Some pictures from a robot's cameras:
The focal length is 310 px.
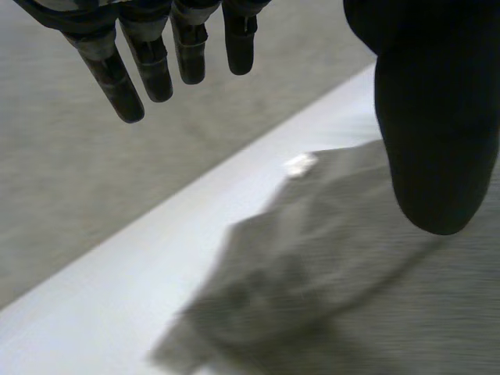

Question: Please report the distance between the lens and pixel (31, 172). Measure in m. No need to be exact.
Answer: 0.59 m

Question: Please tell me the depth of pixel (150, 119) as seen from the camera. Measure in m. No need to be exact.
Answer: 0.67 m

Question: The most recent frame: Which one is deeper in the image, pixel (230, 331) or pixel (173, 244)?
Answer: Pixel (173, 244)

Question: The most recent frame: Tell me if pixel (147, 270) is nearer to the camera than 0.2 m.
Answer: No

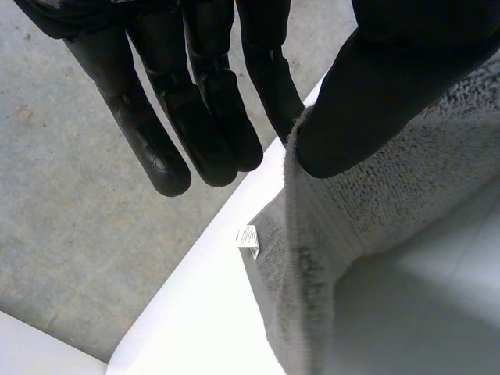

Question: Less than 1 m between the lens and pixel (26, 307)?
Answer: Yes

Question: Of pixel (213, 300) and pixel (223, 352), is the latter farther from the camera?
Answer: No

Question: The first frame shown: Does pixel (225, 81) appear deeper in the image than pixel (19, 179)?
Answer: Yes

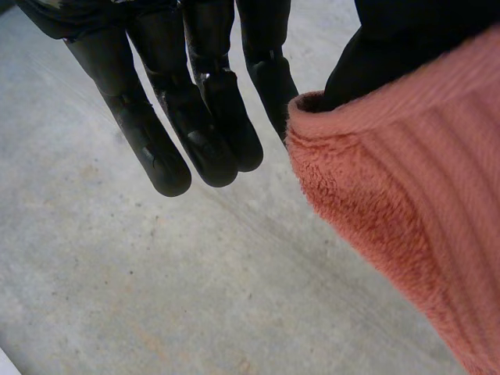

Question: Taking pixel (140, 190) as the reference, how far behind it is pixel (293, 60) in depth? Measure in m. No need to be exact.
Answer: 0.14 m

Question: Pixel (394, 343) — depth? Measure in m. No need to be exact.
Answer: 0.65 m

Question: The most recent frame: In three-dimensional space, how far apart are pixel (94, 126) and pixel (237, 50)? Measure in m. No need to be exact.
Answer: 0.49 m

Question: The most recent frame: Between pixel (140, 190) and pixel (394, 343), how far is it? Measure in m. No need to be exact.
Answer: 0.70 m

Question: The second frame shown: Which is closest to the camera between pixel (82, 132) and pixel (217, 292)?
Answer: Pixel (217, 292)

